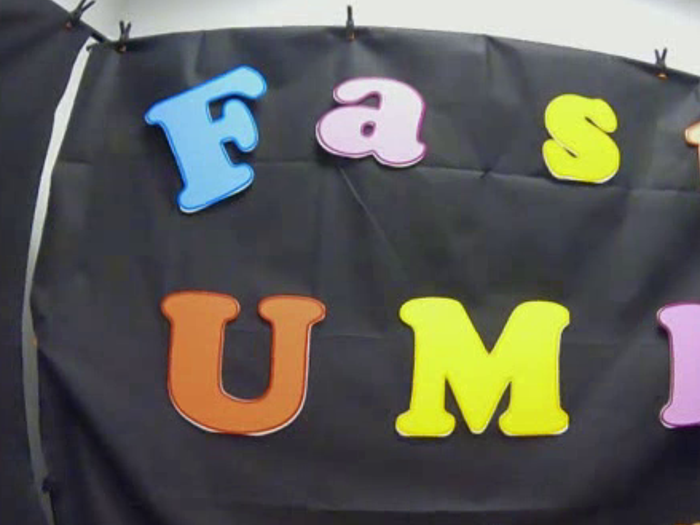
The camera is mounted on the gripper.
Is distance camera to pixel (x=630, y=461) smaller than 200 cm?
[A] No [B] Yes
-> B
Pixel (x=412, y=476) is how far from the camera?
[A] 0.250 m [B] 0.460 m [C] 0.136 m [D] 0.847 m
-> D
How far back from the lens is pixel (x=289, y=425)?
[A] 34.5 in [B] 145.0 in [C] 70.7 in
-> A
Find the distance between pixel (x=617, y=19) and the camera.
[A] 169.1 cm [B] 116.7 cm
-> B
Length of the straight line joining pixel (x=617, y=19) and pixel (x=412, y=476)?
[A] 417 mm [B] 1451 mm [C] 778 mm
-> B
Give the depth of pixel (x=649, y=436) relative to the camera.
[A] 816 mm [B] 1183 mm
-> A
